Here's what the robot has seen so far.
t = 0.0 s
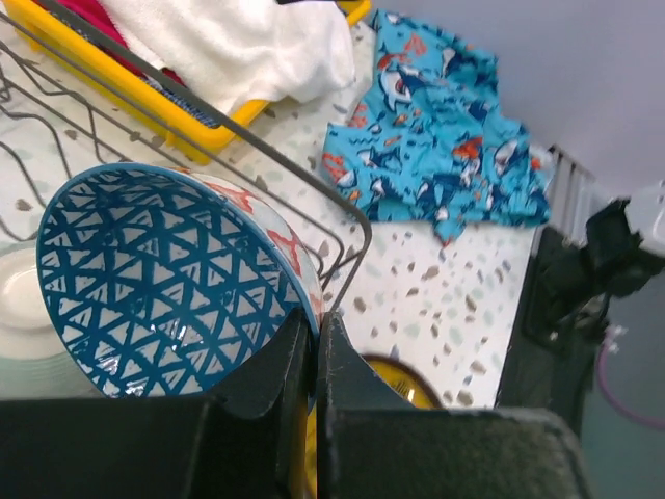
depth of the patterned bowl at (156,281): 17.2 centimeters
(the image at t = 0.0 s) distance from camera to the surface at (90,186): 13.5 centimeters
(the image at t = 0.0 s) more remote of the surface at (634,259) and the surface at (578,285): the surface at (578,285)
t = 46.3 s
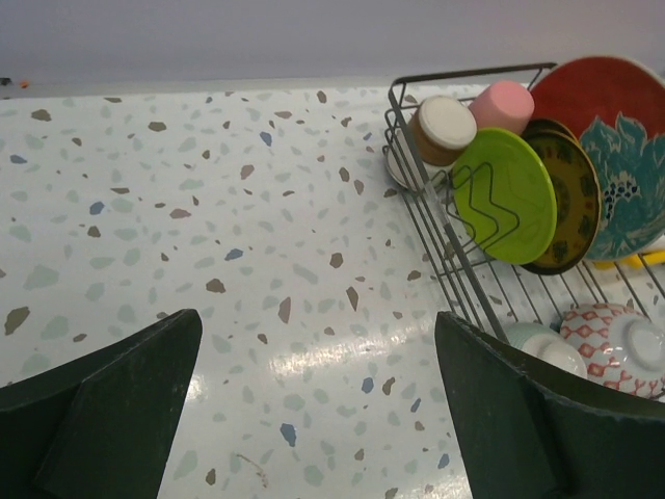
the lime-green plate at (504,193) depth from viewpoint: 43.1 centimeters
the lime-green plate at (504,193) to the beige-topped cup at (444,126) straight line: 9.7 centimeters
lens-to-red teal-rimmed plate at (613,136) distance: 40.5 centimeters
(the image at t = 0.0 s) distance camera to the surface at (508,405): 43.0 centimeters
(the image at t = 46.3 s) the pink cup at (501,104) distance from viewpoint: 42.0 centimeters
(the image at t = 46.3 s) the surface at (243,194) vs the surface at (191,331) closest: the surface at (191,331)
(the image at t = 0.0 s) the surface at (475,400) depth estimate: 41.9 centimeters
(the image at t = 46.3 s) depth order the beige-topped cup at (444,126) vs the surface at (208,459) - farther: the beige-topped cup at (444,126)
